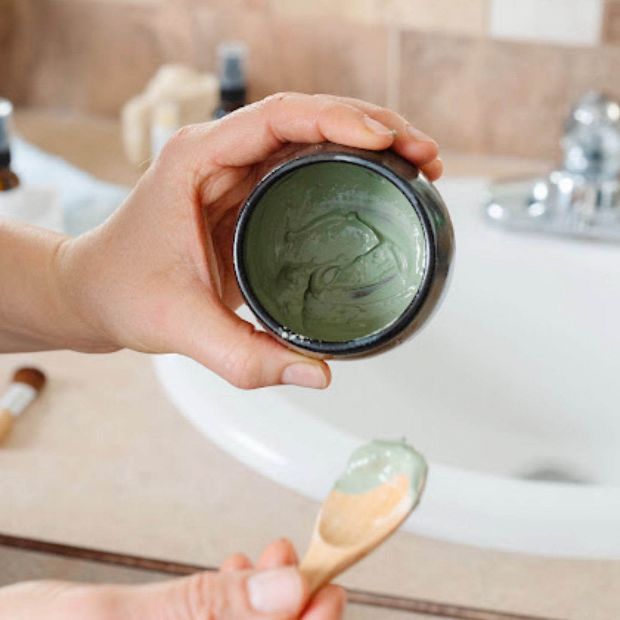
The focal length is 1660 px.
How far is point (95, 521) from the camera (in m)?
0.748
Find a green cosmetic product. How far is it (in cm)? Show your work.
Pixel: (342, 251)
Endpoints: (236, 273), (450, 227)
Size in pixels = sqrt((450 - 236)**2 + (273 - 227)**2) = 219 px
Physical size ~ 8.8 cm
Distance from the camera = focal length * physical size / size in pixels = 1660 * 8.8 / 219 = 66.7 cm
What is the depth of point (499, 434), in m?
0.946
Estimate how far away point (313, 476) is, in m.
0.758
